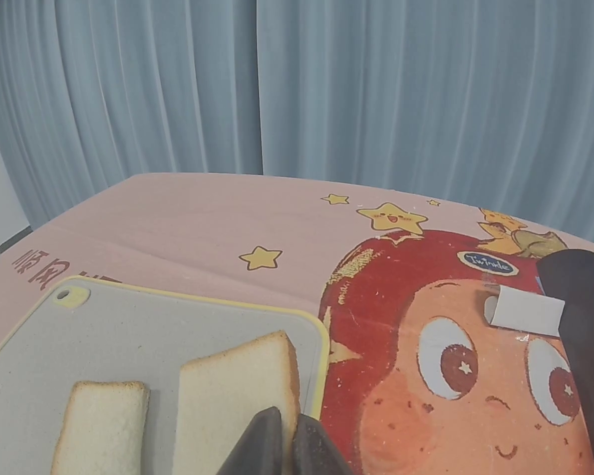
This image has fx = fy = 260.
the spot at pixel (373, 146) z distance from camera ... 85.1 centimetres
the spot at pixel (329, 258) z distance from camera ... 23.0 centimetres
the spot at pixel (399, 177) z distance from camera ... 85.2 centimetres
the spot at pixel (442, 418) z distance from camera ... 10.2 centimetres
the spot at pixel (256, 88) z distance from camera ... 85.3 centimetres
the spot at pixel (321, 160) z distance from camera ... 91.0 centimetres
